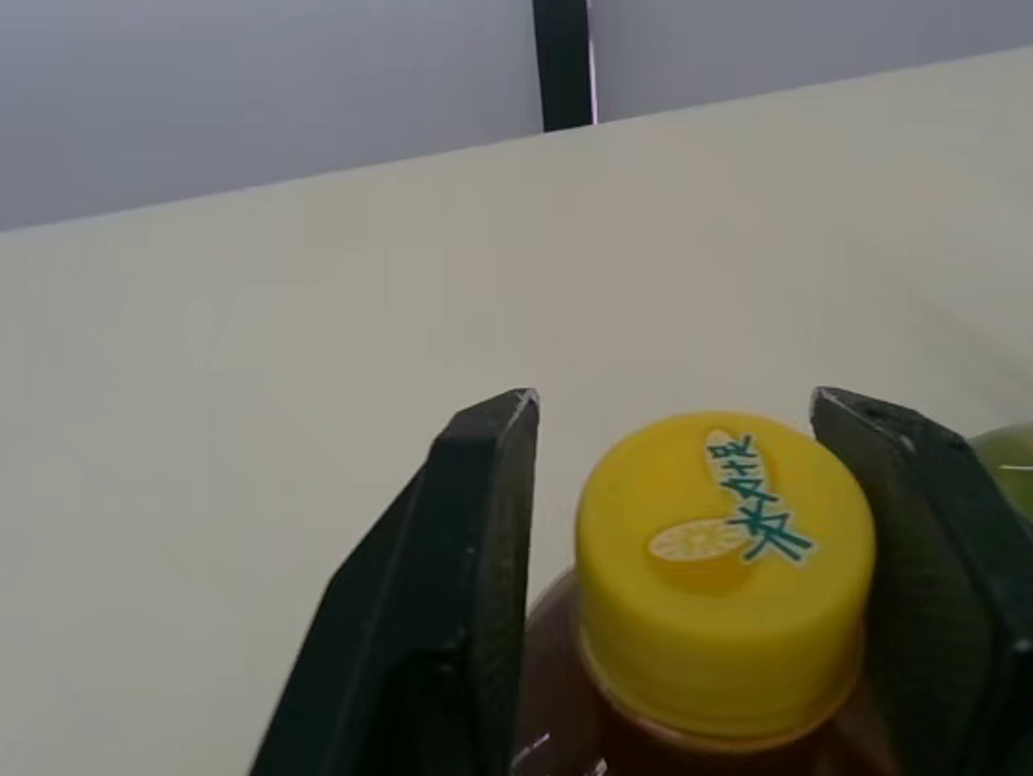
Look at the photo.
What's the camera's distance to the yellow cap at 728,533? 7.2 cm
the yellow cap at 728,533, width 2.7 cm
